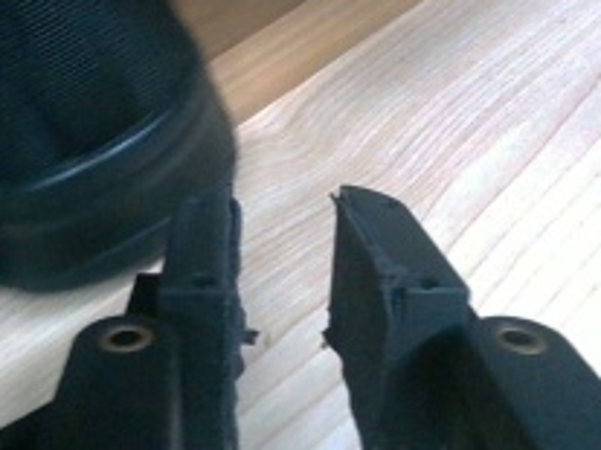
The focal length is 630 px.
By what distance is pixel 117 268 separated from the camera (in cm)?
15.5

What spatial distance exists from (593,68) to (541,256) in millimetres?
78

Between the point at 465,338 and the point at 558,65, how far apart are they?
179mm

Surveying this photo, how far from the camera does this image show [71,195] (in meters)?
0.131

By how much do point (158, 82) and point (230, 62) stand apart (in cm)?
8.0

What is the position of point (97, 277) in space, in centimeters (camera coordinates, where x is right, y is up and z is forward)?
(-5.2, -1.3, 15.5)

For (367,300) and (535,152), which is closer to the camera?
(367,300)

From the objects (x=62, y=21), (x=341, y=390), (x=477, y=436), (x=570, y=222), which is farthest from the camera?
(x=570, y=222)

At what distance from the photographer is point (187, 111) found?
141 mm

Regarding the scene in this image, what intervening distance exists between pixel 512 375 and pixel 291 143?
144mm

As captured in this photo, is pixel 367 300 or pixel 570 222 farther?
pixel 570 222

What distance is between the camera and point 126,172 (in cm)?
13.5

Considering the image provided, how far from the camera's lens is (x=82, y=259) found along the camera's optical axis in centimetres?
14.7

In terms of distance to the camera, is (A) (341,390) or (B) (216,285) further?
(A) (341,390)

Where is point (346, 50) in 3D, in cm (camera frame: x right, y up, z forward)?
(1.5, 6.1, 22.2)

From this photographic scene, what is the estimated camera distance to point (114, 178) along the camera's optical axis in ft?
0.441

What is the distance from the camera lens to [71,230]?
0.452 feet

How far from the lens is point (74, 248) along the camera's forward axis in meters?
0.142

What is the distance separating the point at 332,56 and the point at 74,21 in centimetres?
11.7

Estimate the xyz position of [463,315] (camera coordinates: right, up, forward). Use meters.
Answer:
(0.018, -0.010, 0.075)

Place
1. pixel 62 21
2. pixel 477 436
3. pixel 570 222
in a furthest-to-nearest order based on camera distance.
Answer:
pixel 570 222 > pixel 62 21 > pixel 477 436

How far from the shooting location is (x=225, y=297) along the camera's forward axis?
7.6 centimetres
